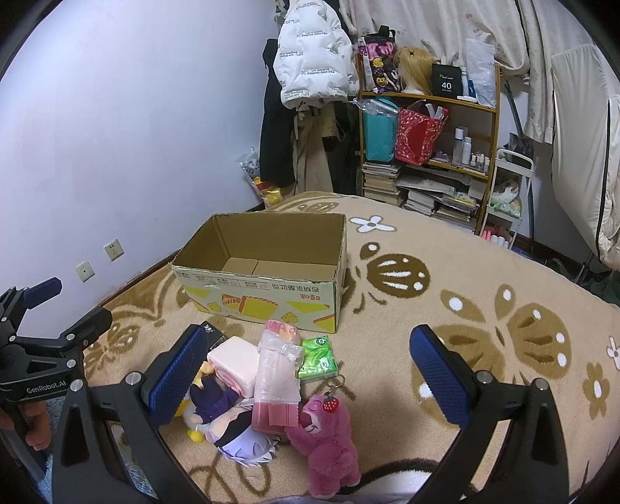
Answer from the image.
From the viewpoint of this photo, point column 221, row 88 is 1008 mm away.
The 3D distance between point column 250, row 184 and point column 374, row 151 comes to 786 mm.
The depth gap between point column 205, row 169 and the farther point column 250, row 184 is 263 mm.
Point column 374, row 151 lies at roughly 1090 mm from the camera.
